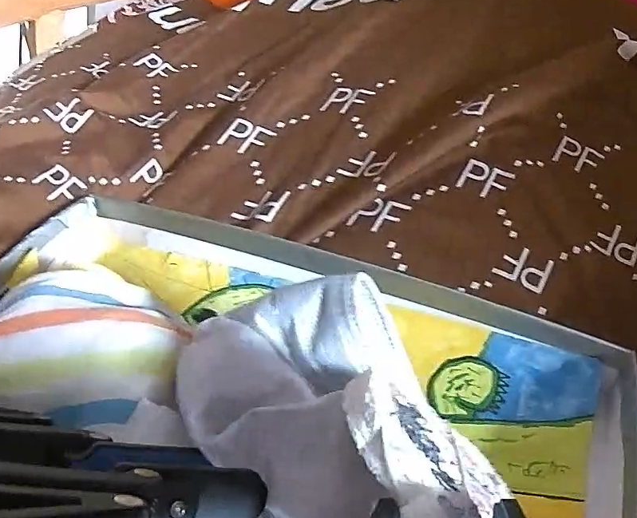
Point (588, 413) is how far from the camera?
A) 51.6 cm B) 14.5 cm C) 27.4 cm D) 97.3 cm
C) 27.4 cm
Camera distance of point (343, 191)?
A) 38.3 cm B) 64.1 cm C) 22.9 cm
A) 38.3 cm
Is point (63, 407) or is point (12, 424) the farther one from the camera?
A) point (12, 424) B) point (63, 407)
B) point (63, 407)
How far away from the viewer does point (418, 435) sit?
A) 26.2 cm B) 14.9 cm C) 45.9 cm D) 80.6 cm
B) 14.9 cm
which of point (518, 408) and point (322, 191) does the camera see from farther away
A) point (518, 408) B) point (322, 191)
B) point (322, 191)
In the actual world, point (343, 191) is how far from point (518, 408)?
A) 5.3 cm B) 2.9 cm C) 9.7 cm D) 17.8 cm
D) 17.8 cm
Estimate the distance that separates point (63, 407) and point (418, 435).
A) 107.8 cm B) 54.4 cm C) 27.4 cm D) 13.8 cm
D) 13.8 cm
